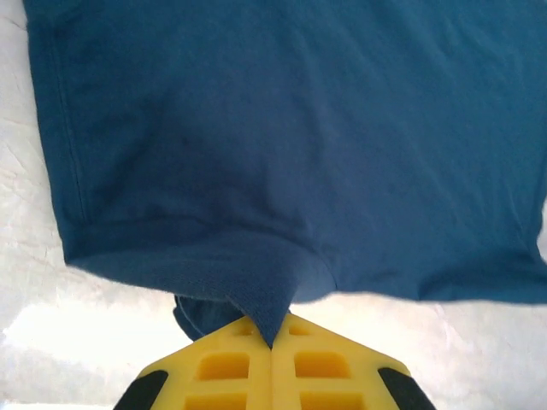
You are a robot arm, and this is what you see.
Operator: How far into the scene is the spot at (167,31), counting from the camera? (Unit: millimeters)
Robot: ~221 millimeters.
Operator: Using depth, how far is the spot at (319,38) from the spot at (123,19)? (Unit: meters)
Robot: ~0.152 meters.
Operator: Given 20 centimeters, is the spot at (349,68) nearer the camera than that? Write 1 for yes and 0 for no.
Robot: 0
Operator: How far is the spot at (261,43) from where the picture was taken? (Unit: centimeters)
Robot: ~25.1 centimeters.
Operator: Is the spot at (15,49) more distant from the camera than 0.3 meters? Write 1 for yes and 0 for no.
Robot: 0
